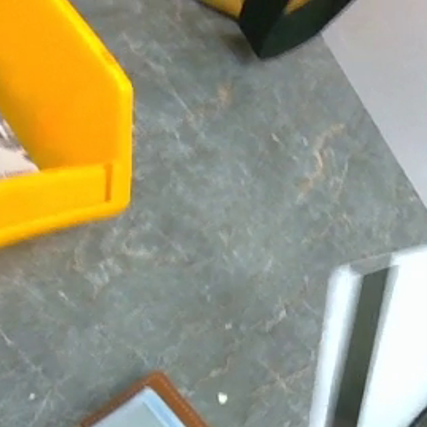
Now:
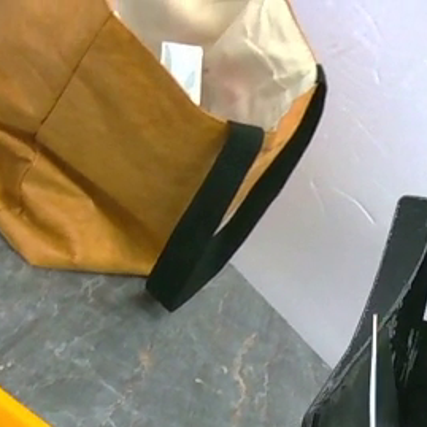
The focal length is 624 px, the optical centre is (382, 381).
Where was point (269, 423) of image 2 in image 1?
[339, 207]
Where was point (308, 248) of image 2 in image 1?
[418, 51]
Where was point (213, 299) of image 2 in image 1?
[306, 75]
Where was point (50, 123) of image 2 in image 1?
out of view
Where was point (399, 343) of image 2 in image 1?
moved
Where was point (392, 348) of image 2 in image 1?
moved
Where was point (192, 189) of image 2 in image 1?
out of view
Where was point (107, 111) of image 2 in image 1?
out of view
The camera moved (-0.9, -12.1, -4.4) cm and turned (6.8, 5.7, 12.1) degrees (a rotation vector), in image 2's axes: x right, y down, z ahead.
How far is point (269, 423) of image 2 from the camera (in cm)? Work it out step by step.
Match in image 1: (339, 207)
Lens distortion: small
Corrected for the turn = (339, 207) rotated by (-6.8, -5.7, -12.1) degrees = (251, 301)
Disparity in y = 301 - 423 = -122 px
Pixels from centre = 301 - 381 = -80 px
Depth = (focal length × move down - pixels from centre × move ahead) / disparity = (624 × (-12.1) - (-80) × (-4.4)) / (-122) = (-7550.4 - 352) / (-122) = -7902.4 / (-122) = 64.8 cm
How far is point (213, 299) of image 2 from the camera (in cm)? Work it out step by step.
Match in image 1: (306, 75)
Lens distortion: small
Corrected for the turn = (306, 75) rotated by (-6.8, -5.7, -12.1) degrees = (194, 184)
Disparity in y = 184 - 299 = -115 px
Pixels from centre = 184 - 381 = -197 px
Depth = (focal length × move down - pixels from centre × move ahead) / disparity = (624 × (-12.1) - (-197) × (-4.4)) / (-115) = (-7550.4 - 866.8) / (-115) = -8417.2 / (-115) = 73.2 cm
